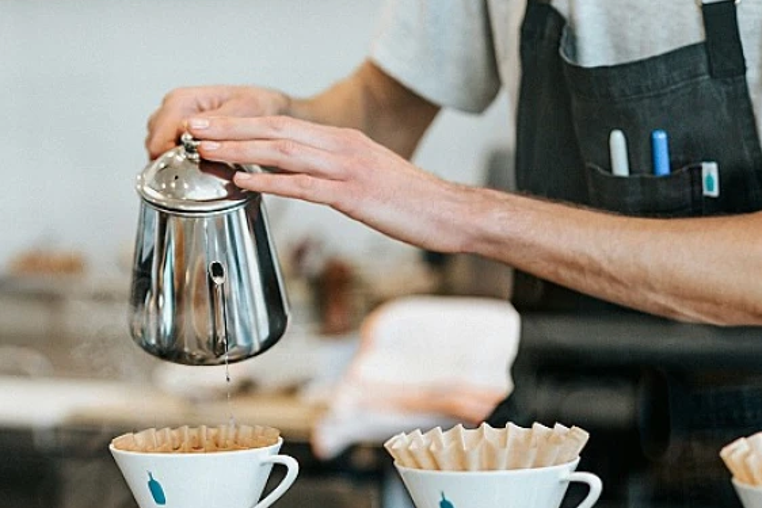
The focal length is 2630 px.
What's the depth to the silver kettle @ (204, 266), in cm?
192.2cm
